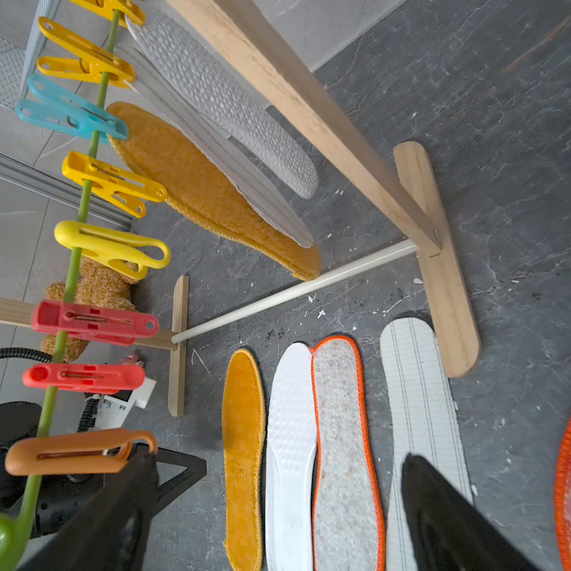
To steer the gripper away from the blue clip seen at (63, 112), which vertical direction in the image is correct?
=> down
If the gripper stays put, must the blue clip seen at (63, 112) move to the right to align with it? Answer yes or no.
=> Yes.
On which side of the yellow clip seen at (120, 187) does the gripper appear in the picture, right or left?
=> right
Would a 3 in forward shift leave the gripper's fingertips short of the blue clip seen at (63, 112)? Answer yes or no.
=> Yes.
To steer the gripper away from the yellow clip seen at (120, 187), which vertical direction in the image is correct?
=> down
